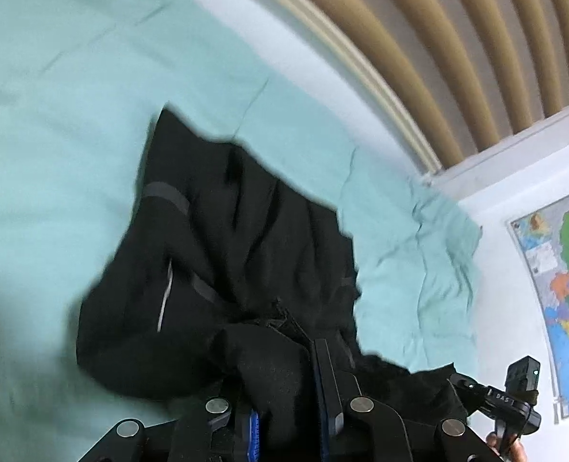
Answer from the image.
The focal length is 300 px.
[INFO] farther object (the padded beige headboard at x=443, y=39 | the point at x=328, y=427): padded beige headboard at x=443, y=39
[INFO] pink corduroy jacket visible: no
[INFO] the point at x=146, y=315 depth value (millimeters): 261
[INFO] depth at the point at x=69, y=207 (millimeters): 258
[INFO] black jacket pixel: x=227, y=254
